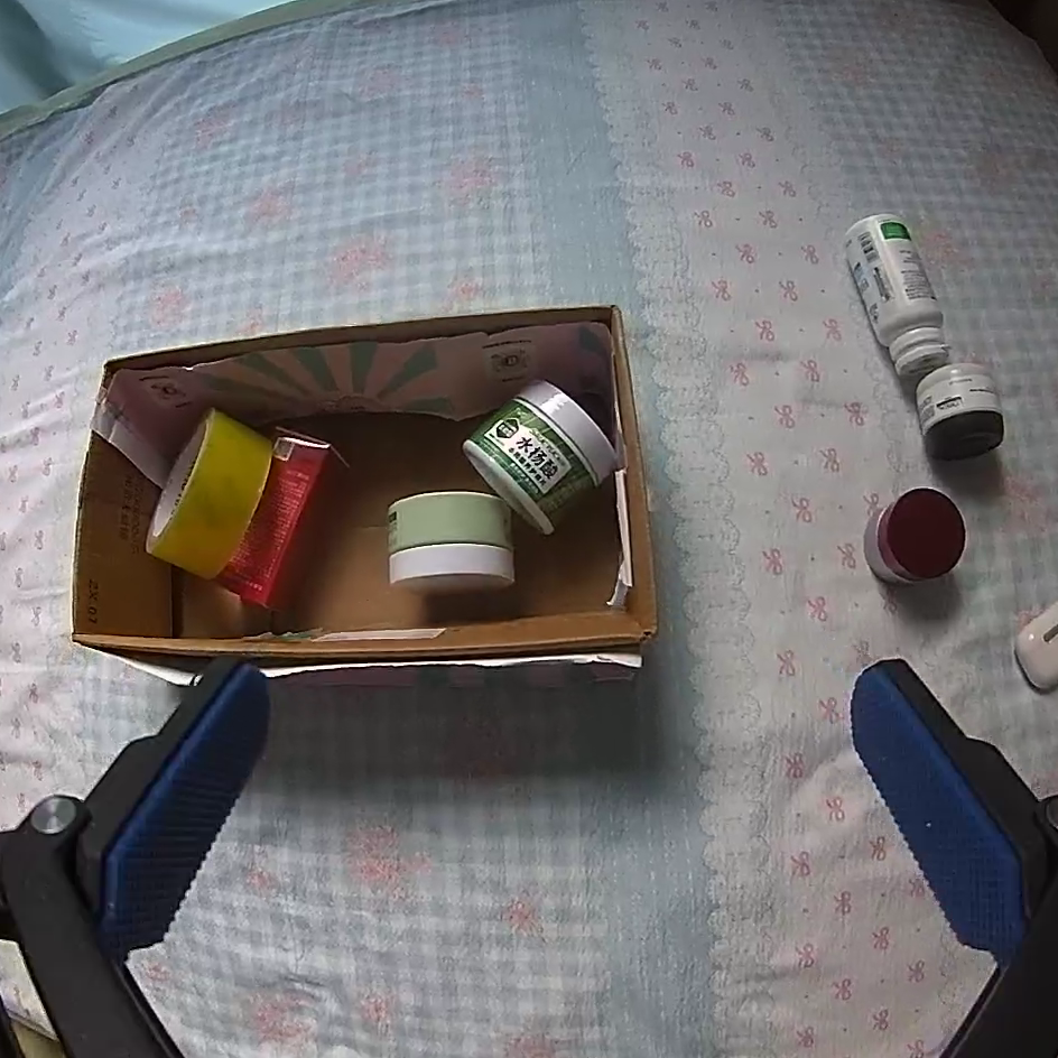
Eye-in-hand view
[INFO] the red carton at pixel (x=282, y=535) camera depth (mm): 369
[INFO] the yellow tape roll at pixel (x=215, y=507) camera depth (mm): 339
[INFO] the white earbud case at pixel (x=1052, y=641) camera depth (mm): 333
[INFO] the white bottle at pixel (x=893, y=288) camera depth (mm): 389
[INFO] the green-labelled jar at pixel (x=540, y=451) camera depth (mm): 347
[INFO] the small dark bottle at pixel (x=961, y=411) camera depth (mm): 355
